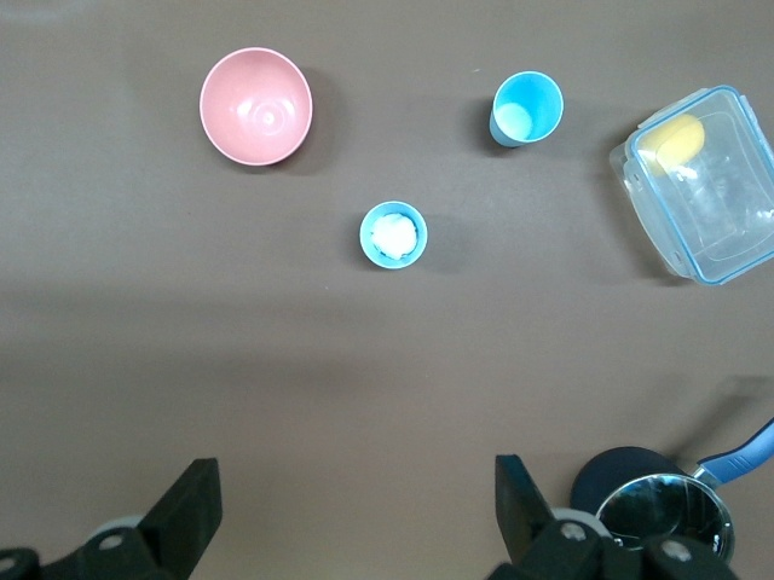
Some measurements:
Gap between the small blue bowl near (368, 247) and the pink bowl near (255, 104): 122 mm
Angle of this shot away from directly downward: 7°
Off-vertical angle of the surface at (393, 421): 90°
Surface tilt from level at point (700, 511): 44°
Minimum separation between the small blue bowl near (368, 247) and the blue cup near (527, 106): 126 mm
